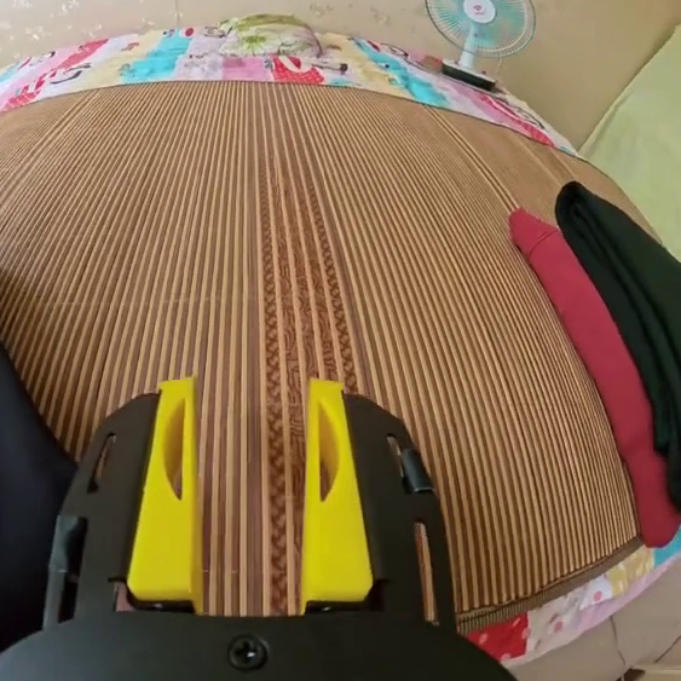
If you measured from the camera, would pixel column 125, row 137 or pixel column 347, row 236 be closer?
=> pixel column 347, row 236
Which is nearest the camera out of pixel column 76, row 430 and pixel column 381, row 208?
=> pixel column 76, row 430
How far would I have to move to get from pixel column 76, row 430 to pixel column 365, row 385 in a straight line? Report lengths in inches. Number only.
=> 7.3
